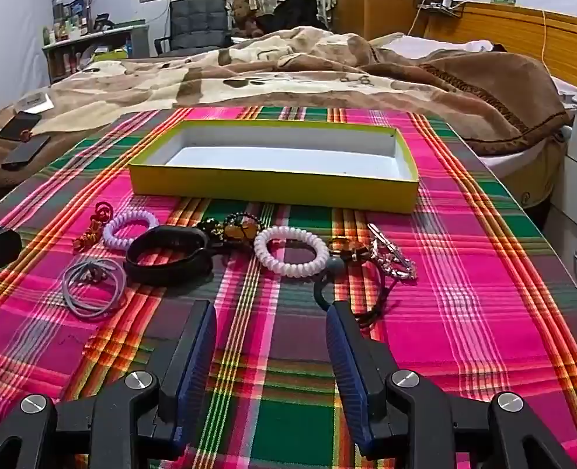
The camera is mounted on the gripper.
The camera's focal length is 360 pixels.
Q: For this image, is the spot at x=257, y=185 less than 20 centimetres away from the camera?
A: nope
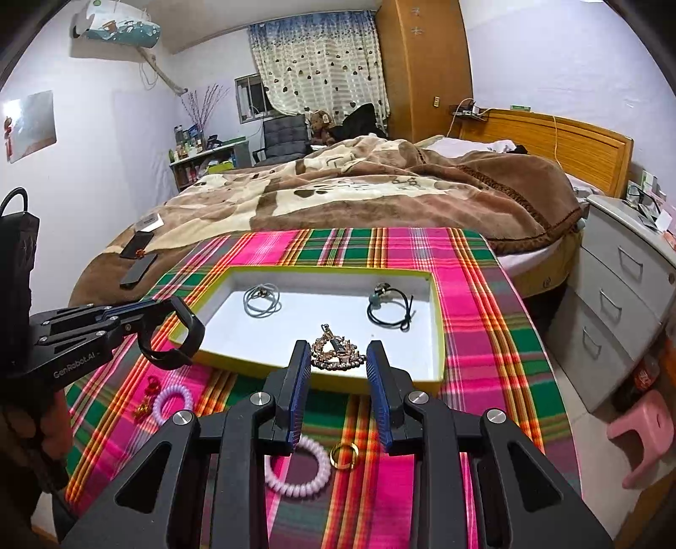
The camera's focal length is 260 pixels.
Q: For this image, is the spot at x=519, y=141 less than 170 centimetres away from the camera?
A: yep
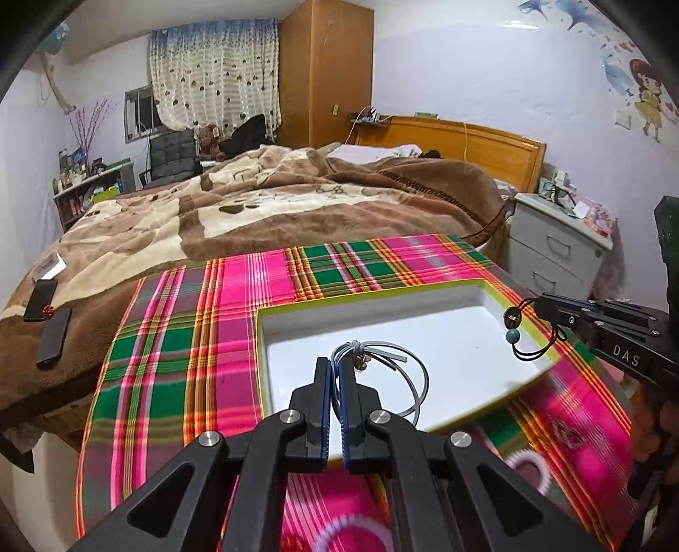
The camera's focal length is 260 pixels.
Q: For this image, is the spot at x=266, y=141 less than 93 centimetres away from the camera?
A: nope
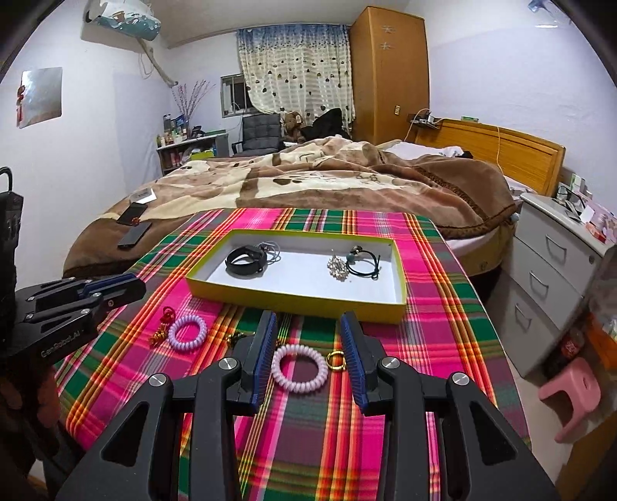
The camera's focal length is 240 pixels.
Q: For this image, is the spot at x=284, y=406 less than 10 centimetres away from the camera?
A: nope
